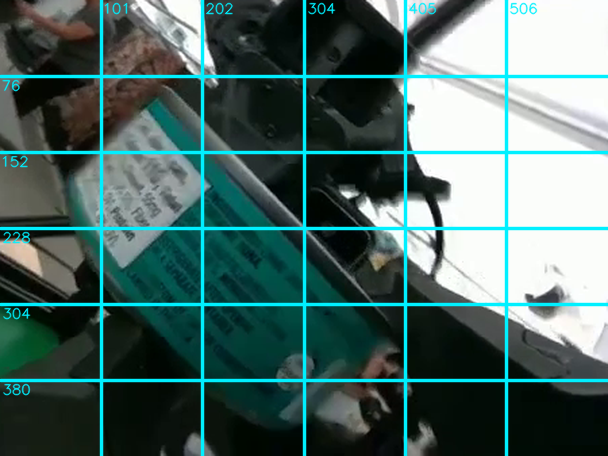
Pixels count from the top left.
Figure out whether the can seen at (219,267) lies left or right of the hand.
Going by the photo, left.
